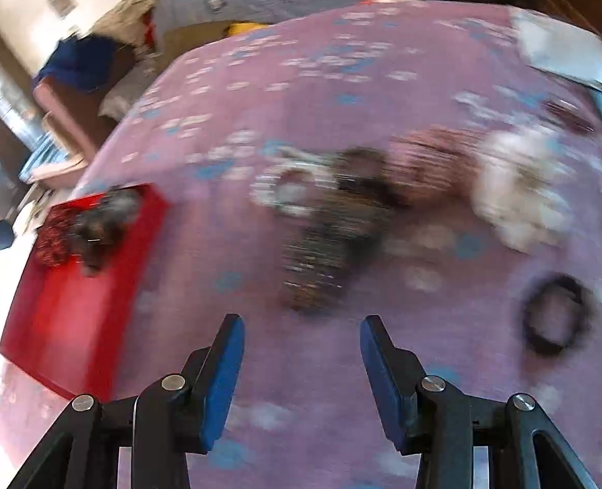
Quick one: depth of the spot at pixel (163,38)? Tell me briefly. It's about 58.7 inches away.
Quick one: depth of the spot at pixel (43,288)? Tell me briefly. It's about 12.9 inches away.
Quick one: depth of the spot at pixel (354,18)? Tell me briefly. It's about 18.0 inches away.
